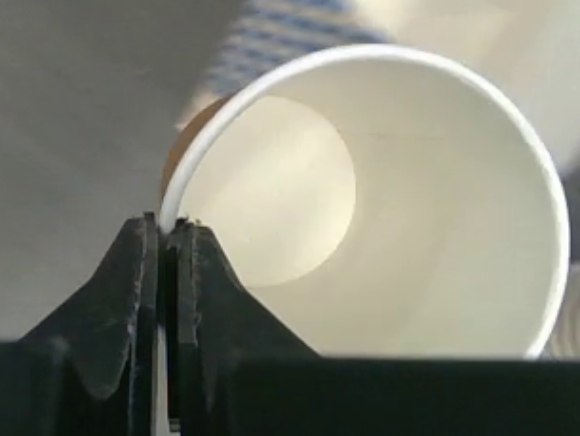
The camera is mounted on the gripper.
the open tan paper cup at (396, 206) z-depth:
8 inches
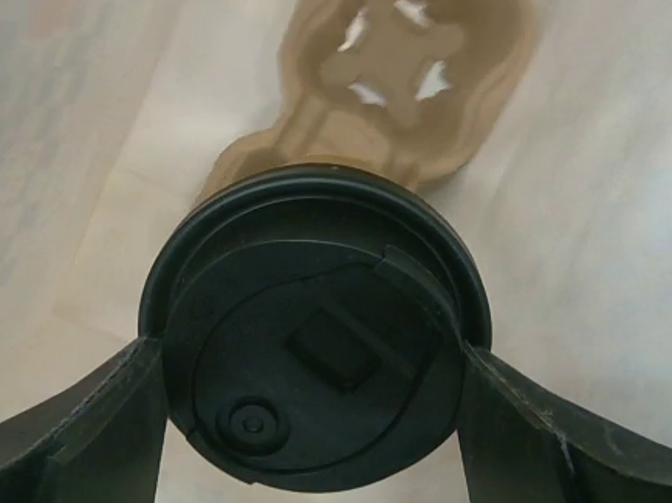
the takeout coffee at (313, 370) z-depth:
6 inches
